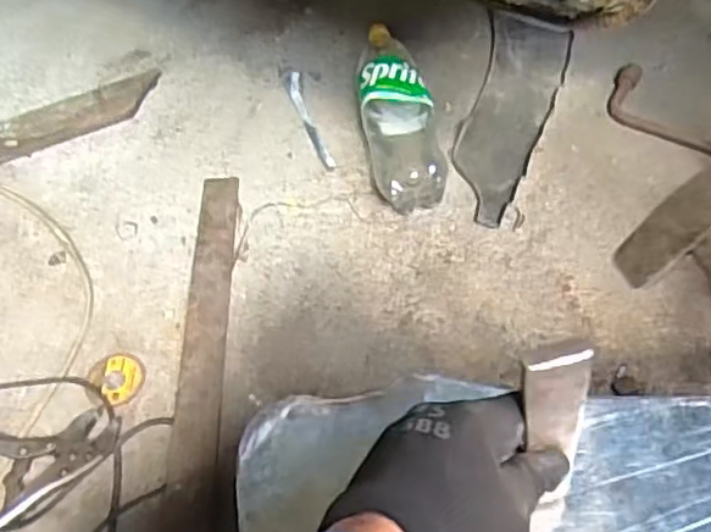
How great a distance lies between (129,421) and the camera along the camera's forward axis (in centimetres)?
85.9

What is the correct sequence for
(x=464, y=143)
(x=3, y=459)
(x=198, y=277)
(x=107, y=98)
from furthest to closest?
(x=107, y=98)
(x=464, y=143)
(x=198, y=277)
(x=3, y=459)

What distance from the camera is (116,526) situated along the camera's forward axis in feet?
2.586

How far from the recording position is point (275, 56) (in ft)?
3.996

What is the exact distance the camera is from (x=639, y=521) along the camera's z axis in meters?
0.469

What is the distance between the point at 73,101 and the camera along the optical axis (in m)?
1.175

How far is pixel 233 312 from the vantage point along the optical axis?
3.057 ft

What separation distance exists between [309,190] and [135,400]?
37.1 cm

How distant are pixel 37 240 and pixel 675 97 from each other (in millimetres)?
939

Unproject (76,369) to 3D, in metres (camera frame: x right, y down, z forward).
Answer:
(-0.341, 0.126, 0.904)

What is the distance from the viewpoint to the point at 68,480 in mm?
816

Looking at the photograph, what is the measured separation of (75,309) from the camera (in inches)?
37.78

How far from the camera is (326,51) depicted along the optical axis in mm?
1214

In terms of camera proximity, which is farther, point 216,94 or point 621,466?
point 216,94

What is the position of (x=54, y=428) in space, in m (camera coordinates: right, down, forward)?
(-0.348, 0.188, 0.855)

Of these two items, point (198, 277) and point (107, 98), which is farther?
point (107, 98)

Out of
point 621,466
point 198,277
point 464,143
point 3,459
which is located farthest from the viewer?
point 464,143

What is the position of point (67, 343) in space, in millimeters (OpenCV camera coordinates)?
(-360, 97, 927)

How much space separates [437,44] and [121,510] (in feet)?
2.733

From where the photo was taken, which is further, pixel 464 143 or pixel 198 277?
pixel 464 143

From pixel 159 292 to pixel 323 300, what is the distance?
0.219 meters

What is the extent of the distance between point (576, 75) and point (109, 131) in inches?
28.63

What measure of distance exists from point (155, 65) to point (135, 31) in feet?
0.369
